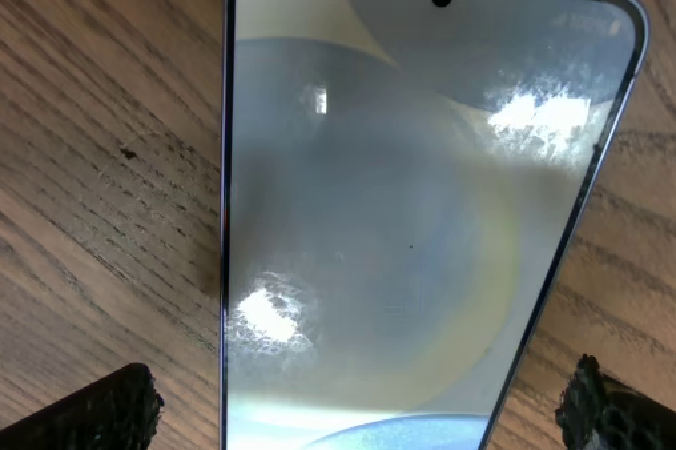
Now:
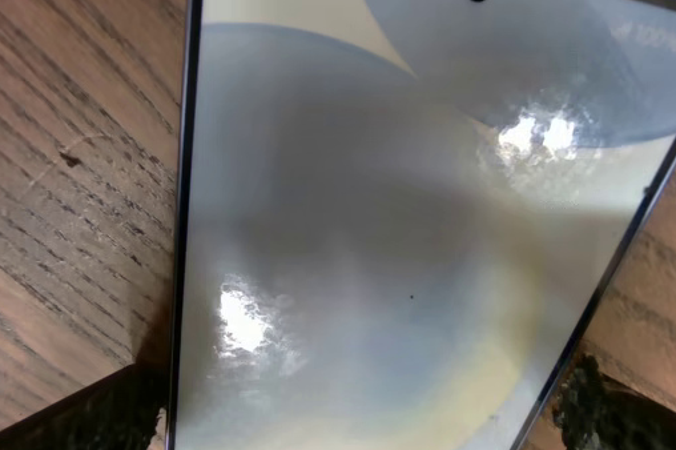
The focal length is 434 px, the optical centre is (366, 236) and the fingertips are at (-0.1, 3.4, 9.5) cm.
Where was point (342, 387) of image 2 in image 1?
[360, 332]
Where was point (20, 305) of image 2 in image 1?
[94, 273]
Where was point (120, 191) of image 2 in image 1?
[166, 176]
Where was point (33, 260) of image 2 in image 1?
[103, 236]
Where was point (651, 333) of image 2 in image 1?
[614, 274]
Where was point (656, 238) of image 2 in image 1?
[608, 190]
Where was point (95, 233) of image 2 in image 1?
[148, 211]
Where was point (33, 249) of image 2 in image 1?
[102, 227]
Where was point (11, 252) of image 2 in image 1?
[86, 230]
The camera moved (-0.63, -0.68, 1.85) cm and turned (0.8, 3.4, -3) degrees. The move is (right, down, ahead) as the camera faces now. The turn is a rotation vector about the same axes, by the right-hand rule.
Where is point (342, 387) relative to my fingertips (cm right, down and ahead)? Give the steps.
Same point in image 1: (360, 332)
Lens distortion: small
Without the rotation = (360, 332) rotated by (-0.8, -3.4, 3) degrees = (329, 338)
Shift in y = 338 - 387 = -49 px
Pixels from centre = 338 - 236 = 102 px
Depth = (focal length * move down - pixels from centre * move ahead) / shift = (434 * (-0.68) - 102 * 1.85) / (-49) = (-295.12 - 188.7) / (-49) = -483.82 / (-49) = 9.9 cm
Right of the camera = (x - centre x) * depth / focal length = (342 - 366) * 9.9 / 434 = -0.5 cm
Down from the camera = (y - centre y) * depth / focal length = (387 - 236) * 9.9 / 434 = 3.4 cm
Offset = (right, down, depth) - fingertips = (-0.5, 3.4, 9.9) - (-0.1, 3.4, 9.5) = (-0.4, 0.0, 0.4) cm
Between the fingers? yes
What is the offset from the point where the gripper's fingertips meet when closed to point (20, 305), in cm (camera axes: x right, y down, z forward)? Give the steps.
Same point in image 1: (94, 273)
Lens distortion: small
Without the rotation = (94, 273) rotated by (-0.8, -3.4, 3) degrees = (55, 265)
Shift in y = 265 - 305 = -40 px
Pixels from centre = 265 - 236 = 29 px
Depth = (focal length * move down - pixels from centre * move ahead) / shift = (434 * (-0.68) - 29 * 1.85) / (-40) = (-295.12 - 53.65) / (-40) = -348.77 / (-40) = 8.7 cm
Right of the camera = (x - centre x) * depth / focal length = (20 - 366) * 8.7 / 434 = -6.9 cm
Down from the camera = (y - centre y) * depth / focal length = (305 - 236) * 8.7 / 434 = 1.4 cm
Offset = (right, down, depth) - fingertips = (-6.9, 1.4, 8.7) - (-0.1, 3.4, 9.5) = (-6.8, -2.0, -0.8) cm
Between the fingers? no
